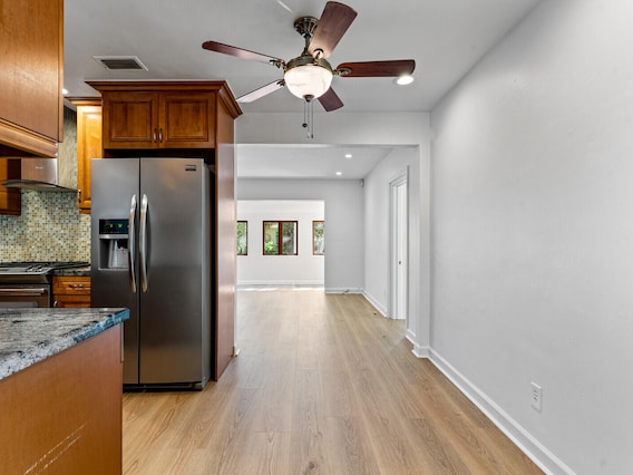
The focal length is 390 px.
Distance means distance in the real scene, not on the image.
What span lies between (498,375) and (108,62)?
352 centimetres

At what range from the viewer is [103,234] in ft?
9.85

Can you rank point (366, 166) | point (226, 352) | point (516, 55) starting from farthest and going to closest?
point (366, 166), point (226, 352), point (516, 55)

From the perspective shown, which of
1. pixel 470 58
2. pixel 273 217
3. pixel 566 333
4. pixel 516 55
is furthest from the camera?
pixel 273 217

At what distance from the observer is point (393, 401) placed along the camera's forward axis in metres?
2.93

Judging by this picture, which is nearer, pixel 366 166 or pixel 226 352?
pixel 226 352

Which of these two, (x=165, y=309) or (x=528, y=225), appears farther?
(x=165, y=309)

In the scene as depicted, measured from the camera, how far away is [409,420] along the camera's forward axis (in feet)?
8.65

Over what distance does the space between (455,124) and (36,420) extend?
3366 millimetres

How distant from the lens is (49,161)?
353cm

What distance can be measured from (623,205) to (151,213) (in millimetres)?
2888

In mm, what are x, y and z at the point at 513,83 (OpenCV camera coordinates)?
(1212, -953, 2451)

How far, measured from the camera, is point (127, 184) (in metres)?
3.01

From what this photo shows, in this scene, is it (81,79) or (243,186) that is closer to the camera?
(81,79)

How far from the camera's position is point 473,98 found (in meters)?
3.02

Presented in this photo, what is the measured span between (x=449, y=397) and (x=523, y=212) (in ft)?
5.08

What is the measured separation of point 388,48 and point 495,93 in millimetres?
783

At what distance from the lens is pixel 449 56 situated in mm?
2837

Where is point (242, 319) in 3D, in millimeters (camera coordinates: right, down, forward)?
(-1101, 1213, 5795)

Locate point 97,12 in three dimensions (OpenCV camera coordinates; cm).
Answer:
(-127, -131, 226)

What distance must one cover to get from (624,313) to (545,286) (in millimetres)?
509

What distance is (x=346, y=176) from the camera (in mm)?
8116

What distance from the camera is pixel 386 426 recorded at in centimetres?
255
